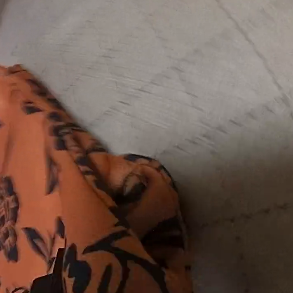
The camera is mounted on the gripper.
> What is the depth separation between pixel (282, 273) and pixel (54, 141), the farther of the two?
(1) 2.9 centimeters (2) 5.6 centimeters (3) 1.5 centimeters
2
> What is the depth separation between pixel (136, 50) and pixel (34, 115), the farther of the two?
(1) 2.0 centimeters (2) 15.6 centimeters (3) 7.9 centimeters (4) 4.0 centimeters
1
> Work out how far pixel (136, 50) is from pixel (282, 273).
(1) 11.8 centimeters (2) 16.8 centimeters
1
> Tell me if pixel (116, 220) is beyond 5 centimeters from the camera.
(1) Yes (2) No
1
